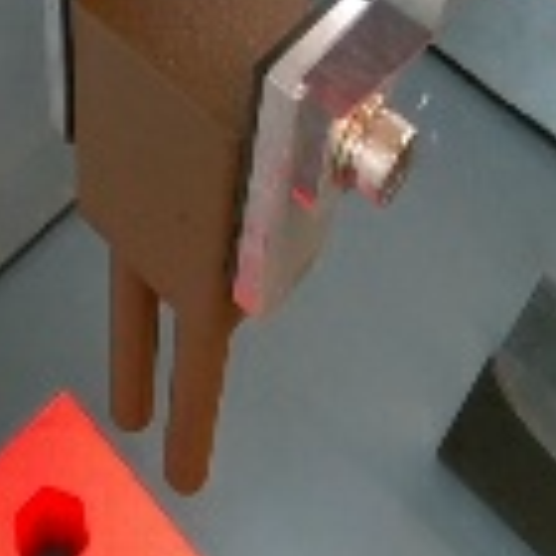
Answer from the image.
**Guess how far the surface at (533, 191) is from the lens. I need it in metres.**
It's 0.594 metres away.

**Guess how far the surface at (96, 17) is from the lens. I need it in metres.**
It's 0.133 metres away.

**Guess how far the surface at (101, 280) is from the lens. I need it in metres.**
It's 0.483 metres away.

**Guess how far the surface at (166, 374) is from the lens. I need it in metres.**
It's 0.459 metres away.

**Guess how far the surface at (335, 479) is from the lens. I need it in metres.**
It's 0.450 metres away.

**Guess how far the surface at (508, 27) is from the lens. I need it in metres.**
It's 0.631 metres away.

